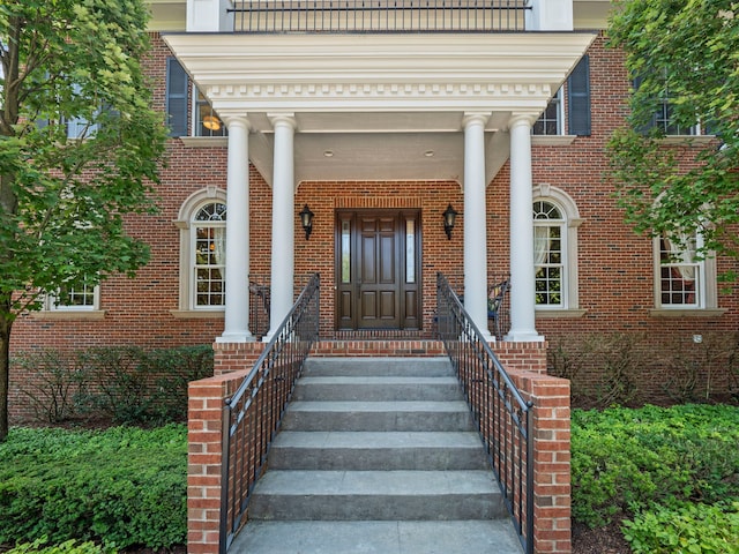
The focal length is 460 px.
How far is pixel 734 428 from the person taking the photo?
17.5 ft

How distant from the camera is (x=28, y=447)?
5.65 metres

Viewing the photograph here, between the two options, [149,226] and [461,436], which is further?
[149,226]

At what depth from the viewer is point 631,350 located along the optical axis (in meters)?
7.55

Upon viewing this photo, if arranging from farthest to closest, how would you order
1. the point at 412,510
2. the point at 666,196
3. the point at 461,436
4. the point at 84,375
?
the point at 84,375
the point at 666,196
the point at 461,436
the point at 412,510

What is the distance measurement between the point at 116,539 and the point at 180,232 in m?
6.13

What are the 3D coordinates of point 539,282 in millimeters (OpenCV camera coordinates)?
(3220, 98, 8680)

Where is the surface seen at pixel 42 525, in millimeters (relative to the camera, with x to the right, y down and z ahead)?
(-2493, 1895, 3496)

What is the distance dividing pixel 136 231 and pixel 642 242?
9367 millimetres

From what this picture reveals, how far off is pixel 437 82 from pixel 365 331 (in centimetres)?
440

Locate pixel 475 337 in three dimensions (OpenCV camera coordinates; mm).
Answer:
(1020, 585, 4434)

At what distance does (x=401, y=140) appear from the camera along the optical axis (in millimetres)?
6523

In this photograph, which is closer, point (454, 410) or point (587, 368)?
point (454, 410)

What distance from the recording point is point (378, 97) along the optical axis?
546 cm

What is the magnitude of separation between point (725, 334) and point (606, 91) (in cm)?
491

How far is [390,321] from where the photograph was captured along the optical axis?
27.5 ft

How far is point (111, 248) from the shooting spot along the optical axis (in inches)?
210

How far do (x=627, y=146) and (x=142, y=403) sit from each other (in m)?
8.16

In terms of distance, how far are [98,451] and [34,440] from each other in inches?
74.0

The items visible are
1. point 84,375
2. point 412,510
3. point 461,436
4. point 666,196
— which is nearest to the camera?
point 412,510

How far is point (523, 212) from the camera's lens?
546 centimetres

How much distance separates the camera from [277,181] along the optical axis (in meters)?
5.55
